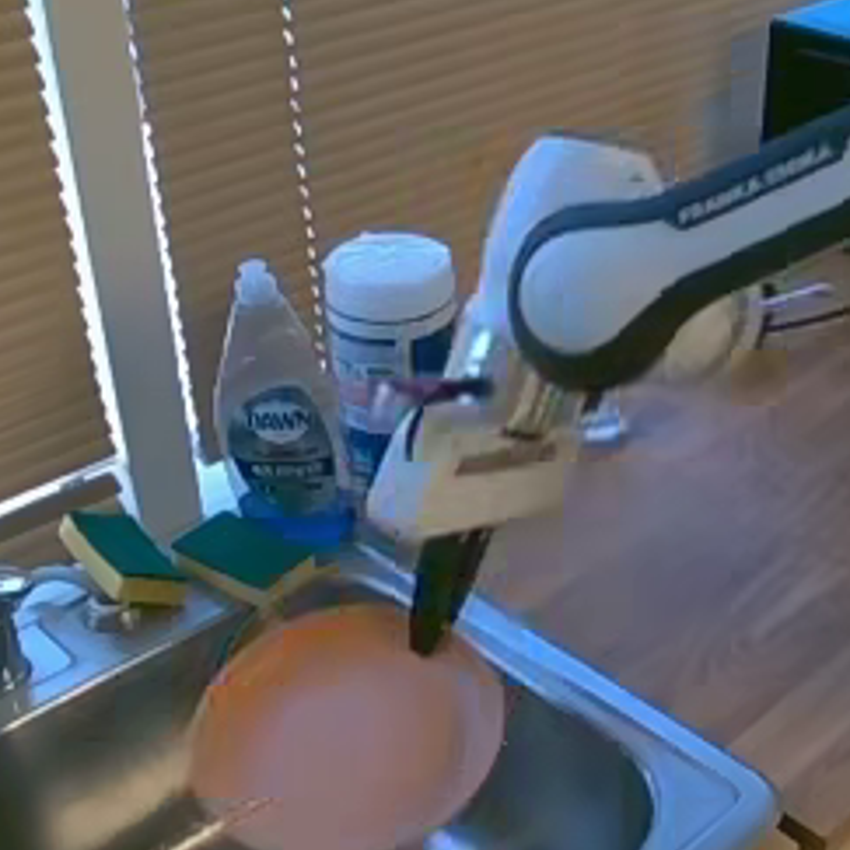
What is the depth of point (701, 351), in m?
0.788
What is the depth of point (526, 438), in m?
0.916
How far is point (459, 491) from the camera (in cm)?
86.0
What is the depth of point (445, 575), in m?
0.916
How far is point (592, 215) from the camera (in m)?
0.737
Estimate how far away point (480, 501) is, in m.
0.890
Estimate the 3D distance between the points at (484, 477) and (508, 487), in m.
0.040
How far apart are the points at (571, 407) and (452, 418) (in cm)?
9.7
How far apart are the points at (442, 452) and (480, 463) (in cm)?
5.2
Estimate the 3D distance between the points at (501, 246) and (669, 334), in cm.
16.7
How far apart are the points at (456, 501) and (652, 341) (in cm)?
19.3
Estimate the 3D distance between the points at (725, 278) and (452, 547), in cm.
29.2
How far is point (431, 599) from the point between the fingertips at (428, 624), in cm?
2.4
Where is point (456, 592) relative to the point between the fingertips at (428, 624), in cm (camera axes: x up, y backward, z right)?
2.3, 1.1, 1.9
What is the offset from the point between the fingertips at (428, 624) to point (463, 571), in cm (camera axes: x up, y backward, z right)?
3.7, 1.5, 2.4
